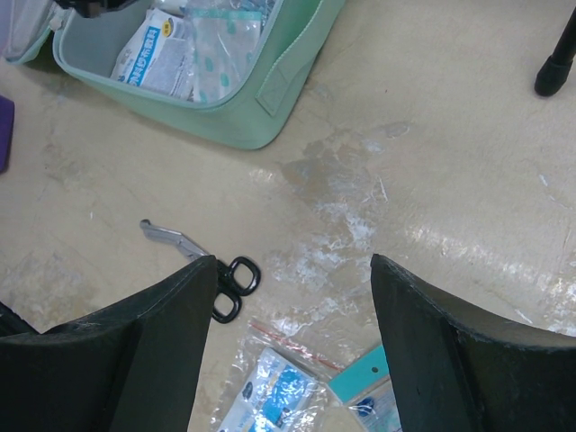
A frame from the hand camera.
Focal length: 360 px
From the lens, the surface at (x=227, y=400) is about 12.0 in away.
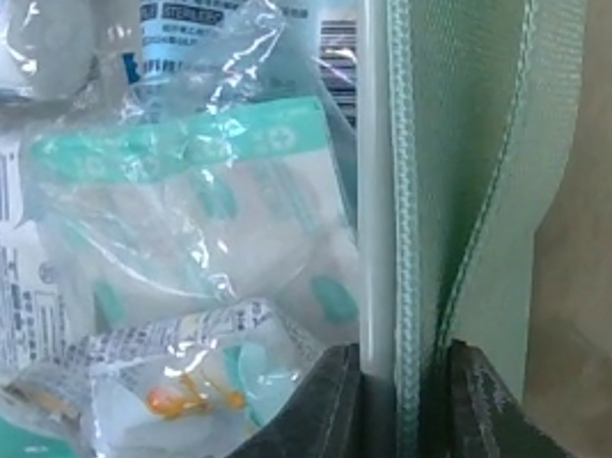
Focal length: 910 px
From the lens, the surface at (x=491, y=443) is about 3.8 in away.
